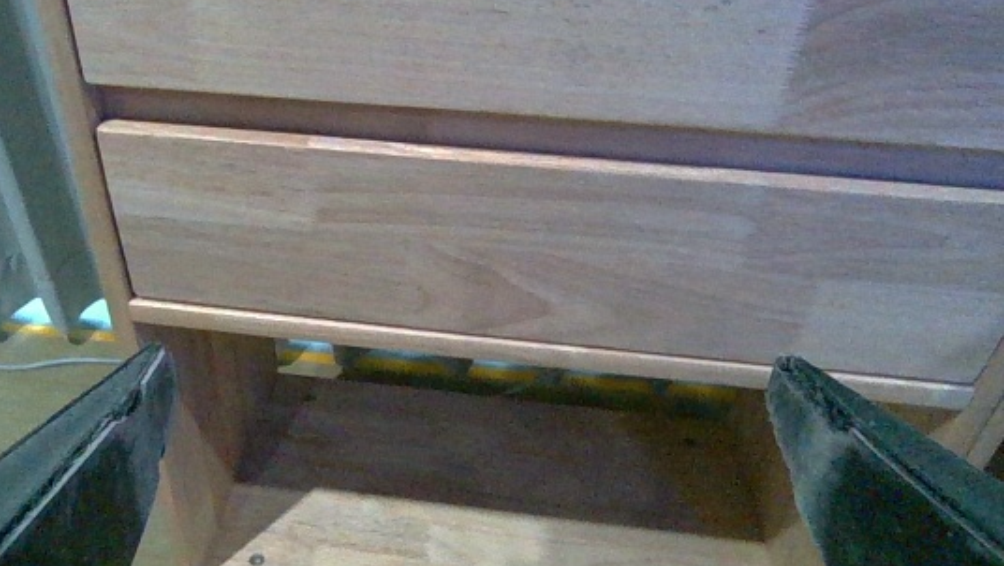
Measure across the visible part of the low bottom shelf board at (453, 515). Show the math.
Real size: about 53.5 cm
Edge pixels: (233, 491), (764, 549)
Size in pixels = sqrt((764 - 233)^2 + (549 - 491)^2) = 534 px
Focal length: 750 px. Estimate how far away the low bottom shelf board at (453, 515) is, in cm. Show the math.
Depth = focal length * real size / size in pixels = 750 * 53.5 / 534 = 75.1 cm
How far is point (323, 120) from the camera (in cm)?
42.7
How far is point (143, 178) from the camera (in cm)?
45.3
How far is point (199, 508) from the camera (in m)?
0.683
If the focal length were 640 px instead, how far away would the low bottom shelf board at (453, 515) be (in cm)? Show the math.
Depth = focal length * real size / size in pixels = 640 * 53.5 / 534 = 64.1 cm
